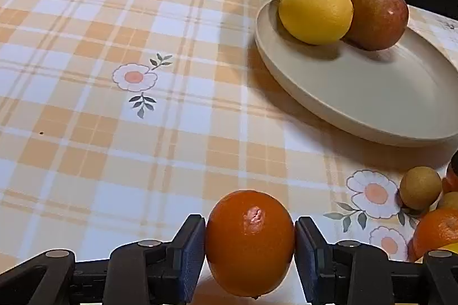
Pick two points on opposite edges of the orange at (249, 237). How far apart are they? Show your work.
Actual span ≈ 3.9 cm
Edges: (243, 297), (255, 190)
Apparent span = √((255 - 243)² + (297 - 190)²) = 108 px
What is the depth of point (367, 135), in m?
0.266
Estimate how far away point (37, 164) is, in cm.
21.0
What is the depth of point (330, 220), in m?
0.233
